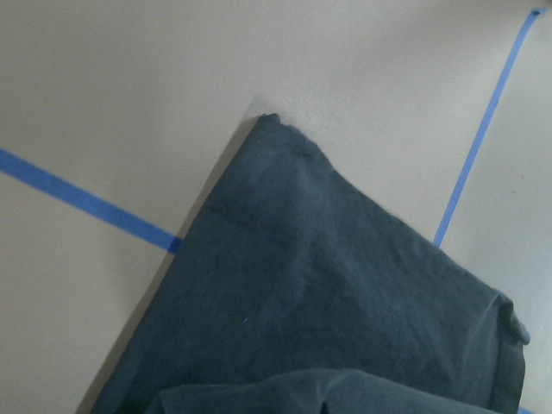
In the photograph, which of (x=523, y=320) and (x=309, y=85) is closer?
(x=309, y=85)

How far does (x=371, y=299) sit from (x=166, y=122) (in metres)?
0.20

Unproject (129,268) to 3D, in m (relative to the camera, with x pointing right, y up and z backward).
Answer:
(-0.083, -0.034, -0.227)

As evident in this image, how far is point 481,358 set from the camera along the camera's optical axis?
376 mm

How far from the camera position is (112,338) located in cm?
22.6

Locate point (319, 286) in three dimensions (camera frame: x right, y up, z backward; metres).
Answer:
(0.030, -0.055, -0.284)

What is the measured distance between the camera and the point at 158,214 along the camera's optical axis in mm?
232

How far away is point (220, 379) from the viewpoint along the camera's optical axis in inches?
10.03

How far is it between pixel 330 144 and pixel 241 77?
7.8 centimetres

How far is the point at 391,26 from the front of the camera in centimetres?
30.2

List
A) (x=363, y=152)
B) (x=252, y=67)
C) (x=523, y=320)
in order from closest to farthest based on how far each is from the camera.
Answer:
(x=252, y=67) → (x=363, y=152) → (x=523, y=320)

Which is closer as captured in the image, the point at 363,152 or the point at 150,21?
the point at 150,21

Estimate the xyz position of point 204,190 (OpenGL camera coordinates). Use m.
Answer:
(-0.044, 0.012, -0.244)

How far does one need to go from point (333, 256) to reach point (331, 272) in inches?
0.47

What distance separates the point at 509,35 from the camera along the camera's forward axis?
0.37 metres

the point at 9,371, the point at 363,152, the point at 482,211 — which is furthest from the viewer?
the point at 482,211

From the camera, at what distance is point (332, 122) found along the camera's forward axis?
0.928 feet

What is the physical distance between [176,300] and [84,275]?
0.05m

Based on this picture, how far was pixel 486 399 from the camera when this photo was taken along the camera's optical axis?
0.38m

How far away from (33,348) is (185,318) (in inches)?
3.13

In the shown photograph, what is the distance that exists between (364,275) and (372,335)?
0.05 meters

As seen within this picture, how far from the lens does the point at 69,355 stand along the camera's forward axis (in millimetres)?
216

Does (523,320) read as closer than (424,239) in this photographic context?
No
